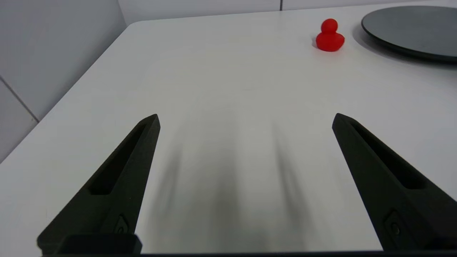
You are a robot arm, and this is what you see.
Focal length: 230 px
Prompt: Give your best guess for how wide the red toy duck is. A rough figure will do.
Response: The red toy duck: about 39 mm.

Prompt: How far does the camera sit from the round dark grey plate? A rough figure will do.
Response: That's 410 mm.

